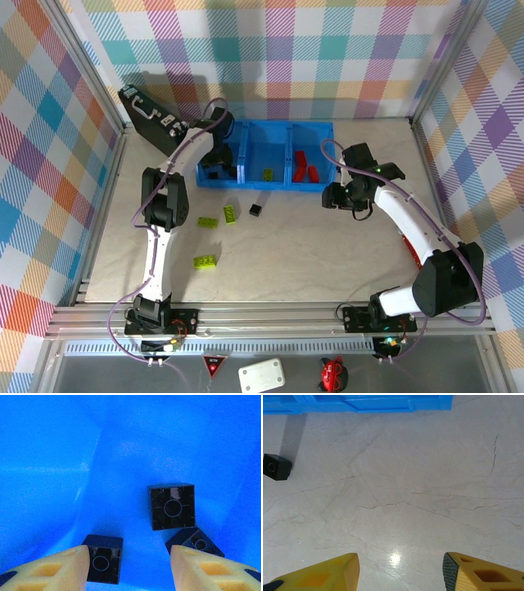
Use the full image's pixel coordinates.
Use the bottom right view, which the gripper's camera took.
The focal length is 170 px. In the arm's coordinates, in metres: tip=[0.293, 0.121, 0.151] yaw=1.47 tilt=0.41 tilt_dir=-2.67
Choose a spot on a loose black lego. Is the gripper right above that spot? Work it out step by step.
Loose black lego: at (277, 467)
Spot straight below the gripper: (424, 511)
Error right in the image ~ -0.215 m
Error up in the image ~ 0.064 m
Image right, in the arm's axes = (cos(yaw), sin(yaw)) = (cos(1.47), sin(1.47)) = (0.101, 0.995)
Image up, in the arm's axes = (-sin(yaw), cos(yaw)) = (-0.995, 0.101)
Move = error right * image right + error up * image up = -0.215 * (0.101, 0.995) + 0.064 * (-0.995, 0.101) = (-0.085, -0.207) m
Goal = tip + move = (0.293, 0.121) + (-0.085, -0.207) = (0.208, -0.086) m
Distance to move = sqrt((-0.085)**2 + (-0.207)**2) = 0.224 m
Lined up (within 0.02 m)? 0.224 >= 0.02, so no
